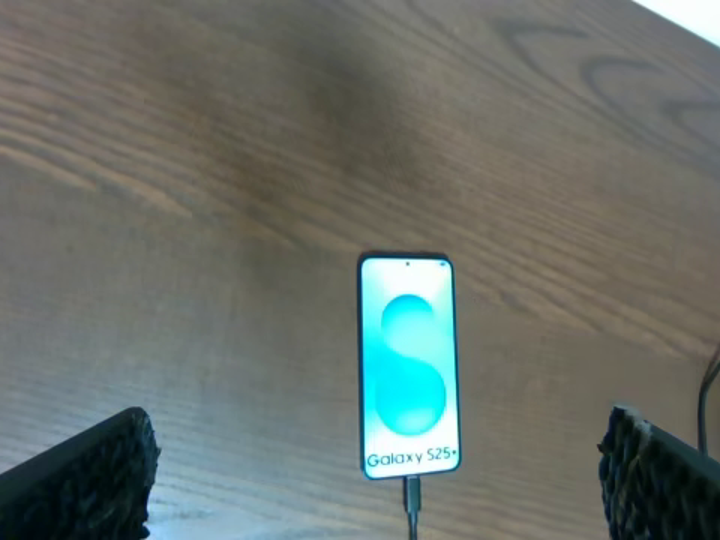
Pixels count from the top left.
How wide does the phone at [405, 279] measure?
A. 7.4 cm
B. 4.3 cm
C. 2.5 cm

A

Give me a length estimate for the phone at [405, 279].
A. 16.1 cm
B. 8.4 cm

A

